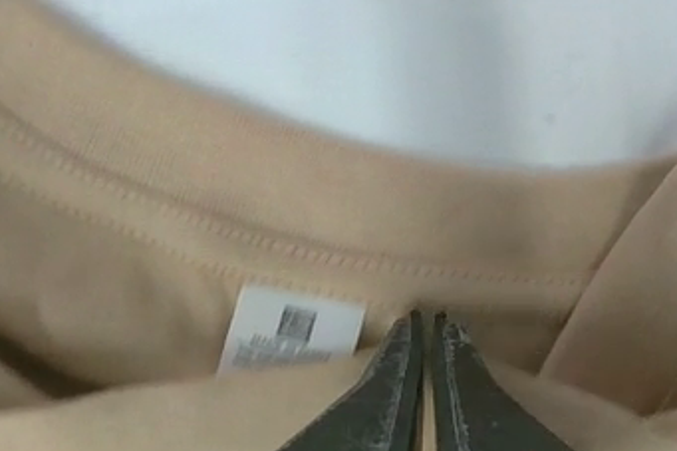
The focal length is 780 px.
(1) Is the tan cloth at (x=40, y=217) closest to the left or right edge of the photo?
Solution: left
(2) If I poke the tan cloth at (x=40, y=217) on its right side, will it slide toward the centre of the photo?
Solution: no
